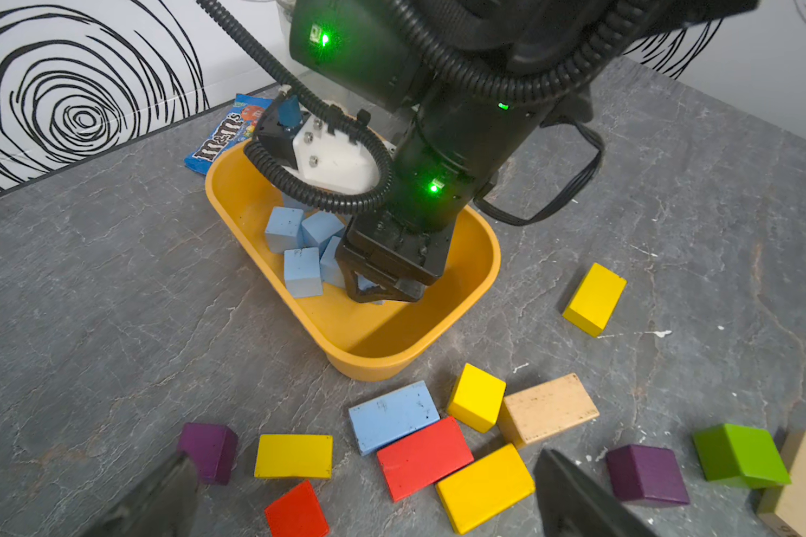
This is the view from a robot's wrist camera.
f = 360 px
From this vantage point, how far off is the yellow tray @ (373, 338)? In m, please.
0.302
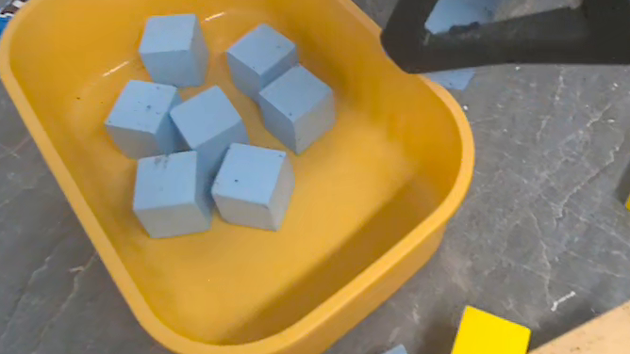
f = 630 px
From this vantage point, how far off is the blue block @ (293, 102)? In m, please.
0.348
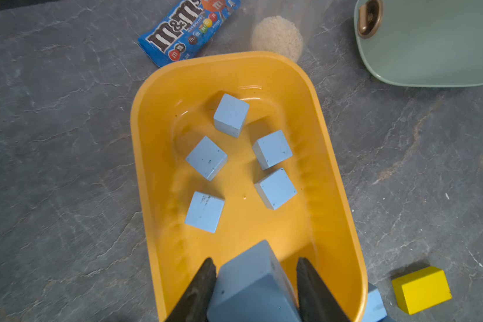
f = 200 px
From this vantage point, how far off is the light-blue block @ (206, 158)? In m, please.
0.192
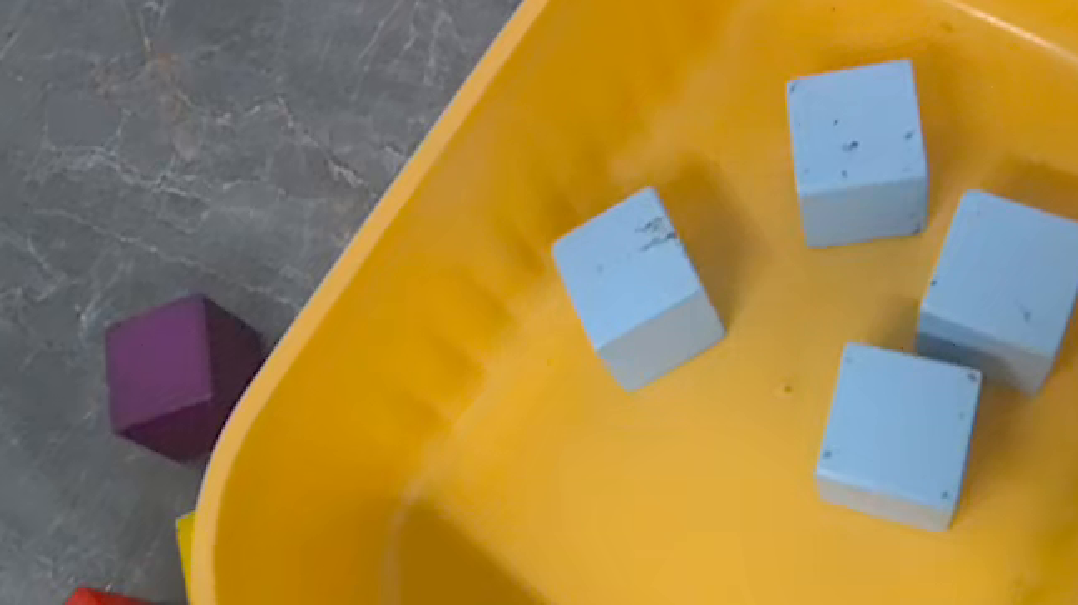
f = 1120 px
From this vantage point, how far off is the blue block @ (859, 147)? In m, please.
0.258
